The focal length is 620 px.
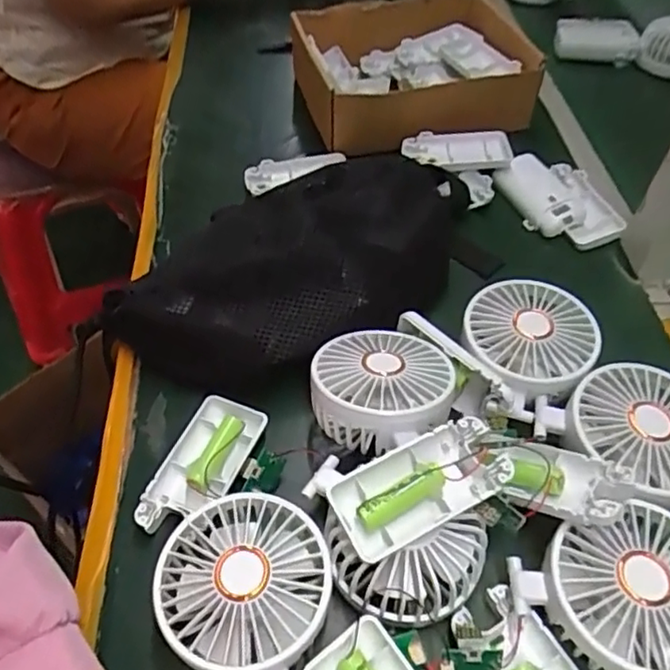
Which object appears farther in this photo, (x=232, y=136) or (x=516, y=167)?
(x=232, y=136)

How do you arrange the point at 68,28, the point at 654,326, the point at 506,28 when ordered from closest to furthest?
the point at 654,326
the point at 506,28
the point at 68,28

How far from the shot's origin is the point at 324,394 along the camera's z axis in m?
0.364

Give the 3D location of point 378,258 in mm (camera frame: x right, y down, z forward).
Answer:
(32, -57, 462)

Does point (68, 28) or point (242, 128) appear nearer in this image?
point (242, 128)

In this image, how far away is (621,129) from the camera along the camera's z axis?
0.939 metres

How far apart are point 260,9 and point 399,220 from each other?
0.526 metres

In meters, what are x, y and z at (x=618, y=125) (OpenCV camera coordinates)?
(0.427, -0.317, 0.930)

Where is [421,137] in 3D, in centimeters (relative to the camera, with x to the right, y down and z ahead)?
(7.8, -17.8, 55.6)

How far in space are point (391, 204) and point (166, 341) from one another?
0.609 ft

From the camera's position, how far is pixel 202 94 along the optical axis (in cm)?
69.5

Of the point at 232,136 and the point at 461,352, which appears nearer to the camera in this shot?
the point at 461,352

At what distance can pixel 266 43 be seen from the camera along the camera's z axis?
0.759 meters

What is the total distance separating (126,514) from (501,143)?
45.1 centimetres

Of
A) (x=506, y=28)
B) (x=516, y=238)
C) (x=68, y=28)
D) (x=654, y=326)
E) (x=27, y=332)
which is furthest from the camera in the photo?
(x=27, y=332)

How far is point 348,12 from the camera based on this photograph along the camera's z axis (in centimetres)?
63.7

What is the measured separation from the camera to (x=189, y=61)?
0.744 metres

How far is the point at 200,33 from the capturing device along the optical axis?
76.9cm

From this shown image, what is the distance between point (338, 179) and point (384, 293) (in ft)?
0.313

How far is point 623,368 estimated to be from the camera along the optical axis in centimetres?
39.1

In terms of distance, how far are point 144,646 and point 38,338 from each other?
0.931 metres

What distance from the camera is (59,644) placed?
282 mm

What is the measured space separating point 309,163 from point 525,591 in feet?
1.296
